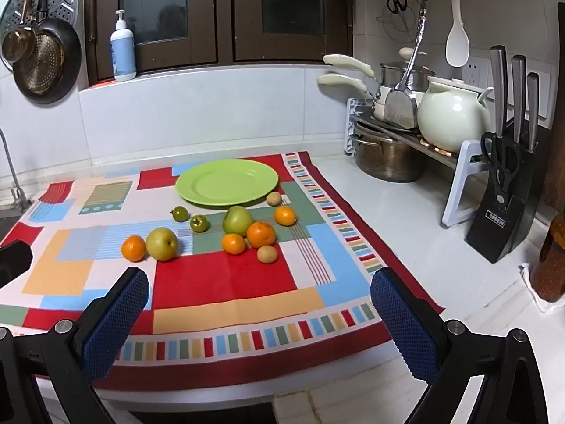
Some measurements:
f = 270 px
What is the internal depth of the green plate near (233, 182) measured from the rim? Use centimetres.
1.4
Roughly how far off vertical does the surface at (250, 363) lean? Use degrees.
90
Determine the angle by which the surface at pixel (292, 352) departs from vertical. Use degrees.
90
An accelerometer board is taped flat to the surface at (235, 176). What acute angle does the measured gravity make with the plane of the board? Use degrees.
86
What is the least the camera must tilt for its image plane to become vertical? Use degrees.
32
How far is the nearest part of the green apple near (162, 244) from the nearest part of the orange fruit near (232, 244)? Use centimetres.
6.3
